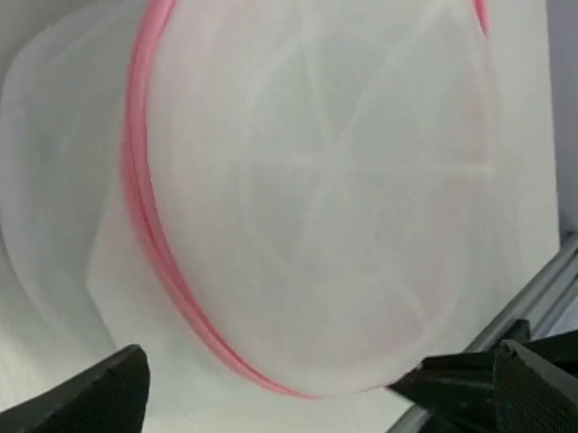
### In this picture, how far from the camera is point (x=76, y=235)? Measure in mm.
Somewhere near 249 mm.

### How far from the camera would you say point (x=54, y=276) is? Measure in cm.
24.2 cm from the camera.

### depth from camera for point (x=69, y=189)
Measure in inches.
The camera is 9.7 in from point (x=69, y=189).

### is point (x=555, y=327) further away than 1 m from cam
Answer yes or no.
No.

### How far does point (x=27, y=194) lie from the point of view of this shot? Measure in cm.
23.4 cm from the camera.

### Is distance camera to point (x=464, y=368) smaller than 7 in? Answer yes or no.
No.

